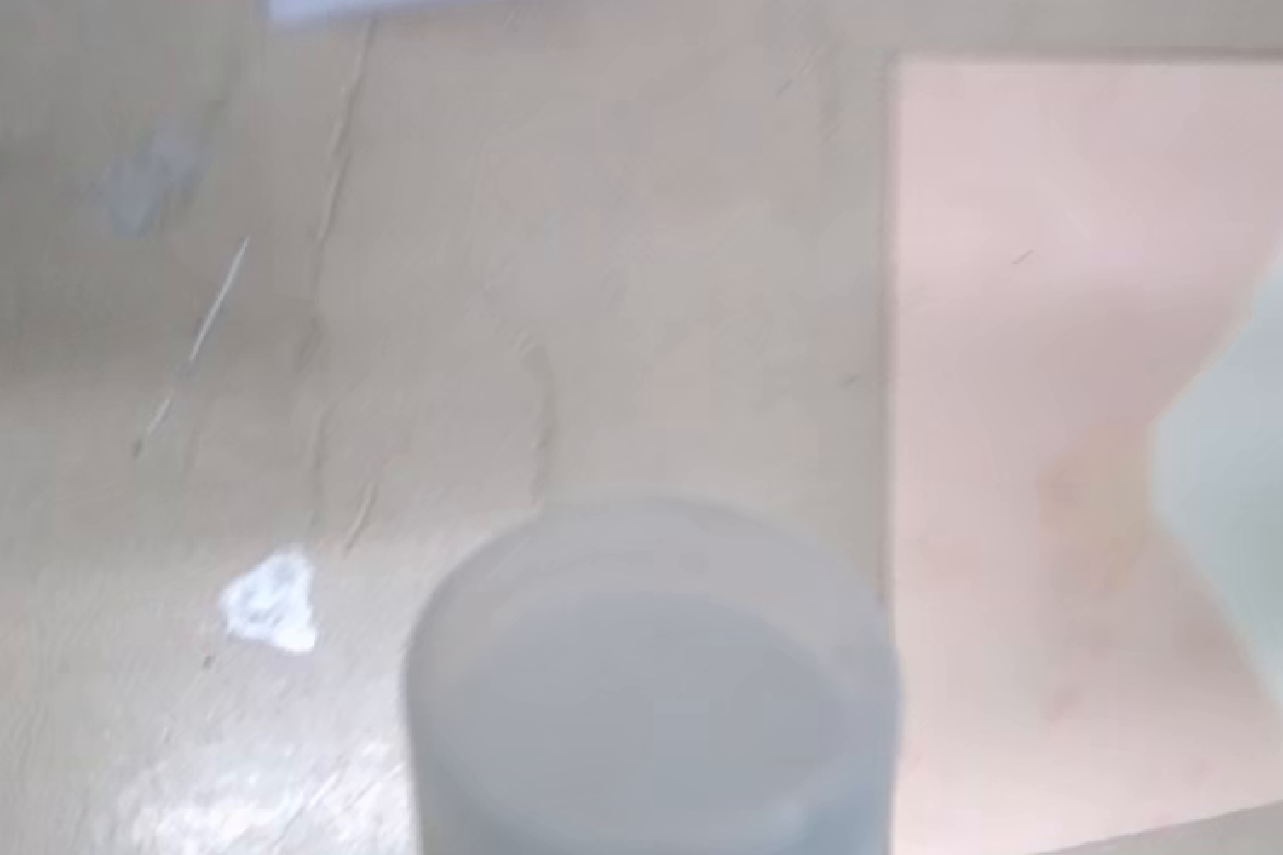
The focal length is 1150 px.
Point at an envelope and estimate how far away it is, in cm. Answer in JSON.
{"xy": [1055, 436], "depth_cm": 24.4}
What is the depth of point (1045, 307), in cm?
23.9
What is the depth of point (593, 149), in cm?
20.8
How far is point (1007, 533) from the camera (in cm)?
24.4
